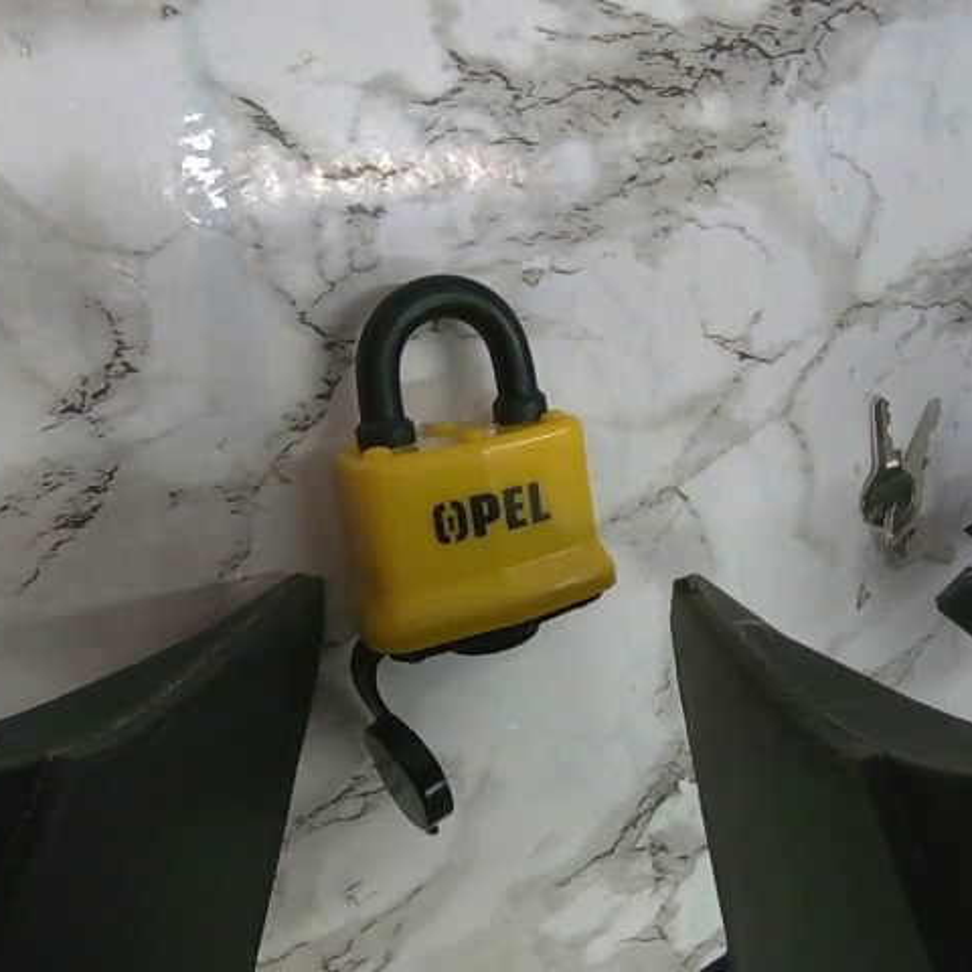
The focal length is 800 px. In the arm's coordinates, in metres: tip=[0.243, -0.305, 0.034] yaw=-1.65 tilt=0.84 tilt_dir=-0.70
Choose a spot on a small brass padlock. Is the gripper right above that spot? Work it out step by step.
Small brass padlock: at (470, 517)
Going straight down, the gripper lands at: (494, 595)
Error right in the image ≈ -0.007 m
Error up in the image ≈ 0.017 m
Image right, in the arm's axes = (cos(yaw), sin(yaw)) = (cos(-1.65), sin(-1.65)) = (-0.079, -0.997)
Image up, in the arm's axes = (-sin(yaw), cos(yaw)) = (0.997, -0.079)
Move = error right · image right + error up · image up = -0.007 · (-0.079, -0.997) + 0.017 · (0.997, -0.079) = (0.018, 0.006) m
Goal = tip + move = (0.243, -0.305) + (0.018, 0.006) = (0.261, -0.299) m
Length of the move = √(0.018² + 0.006²) = 0.019 m
Lined up (within 0.02 m)? 0.019 < 0.02, so yes
